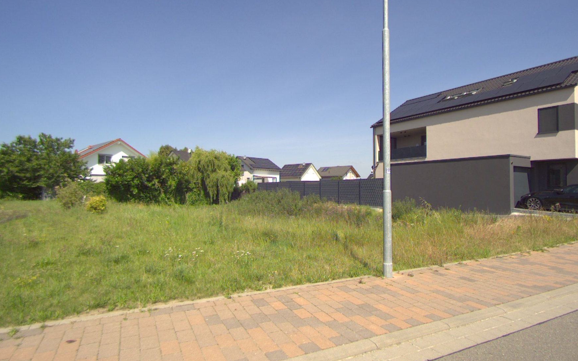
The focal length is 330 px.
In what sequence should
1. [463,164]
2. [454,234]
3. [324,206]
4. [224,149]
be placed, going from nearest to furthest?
[454,234] < [463,164] < [324,206] < [224,149]

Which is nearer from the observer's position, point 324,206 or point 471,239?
point 471,239

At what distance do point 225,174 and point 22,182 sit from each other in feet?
64.6

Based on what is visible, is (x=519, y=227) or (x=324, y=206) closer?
(x=519, y=227)

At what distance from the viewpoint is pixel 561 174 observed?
60.9 feet

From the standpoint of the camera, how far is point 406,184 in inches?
890

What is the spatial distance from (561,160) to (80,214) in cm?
2402

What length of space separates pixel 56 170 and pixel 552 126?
1491 inches

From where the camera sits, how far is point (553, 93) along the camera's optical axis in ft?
58.7

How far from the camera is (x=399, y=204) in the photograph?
20.4 metres

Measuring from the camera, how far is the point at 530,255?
6718mm

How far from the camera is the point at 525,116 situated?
62.2ft

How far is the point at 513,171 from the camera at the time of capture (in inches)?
734

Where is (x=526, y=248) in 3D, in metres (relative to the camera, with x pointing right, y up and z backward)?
(5.27, -1.47, -7.32)

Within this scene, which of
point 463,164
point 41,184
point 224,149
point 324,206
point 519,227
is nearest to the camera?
point 519,227

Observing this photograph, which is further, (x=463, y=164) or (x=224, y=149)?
(x=224, y=149)

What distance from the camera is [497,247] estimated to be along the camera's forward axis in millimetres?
7089

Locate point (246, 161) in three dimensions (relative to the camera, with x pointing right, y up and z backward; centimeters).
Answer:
(-961, 403, -7264)

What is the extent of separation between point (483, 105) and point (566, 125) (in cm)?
448

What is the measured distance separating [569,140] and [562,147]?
17.3 inches

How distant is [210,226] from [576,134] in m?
20.0

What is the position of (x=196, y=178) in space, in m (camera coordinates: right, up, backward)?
(-11.73, 0.31, -40.80)

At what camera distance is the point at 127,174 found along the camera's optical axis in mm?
34183
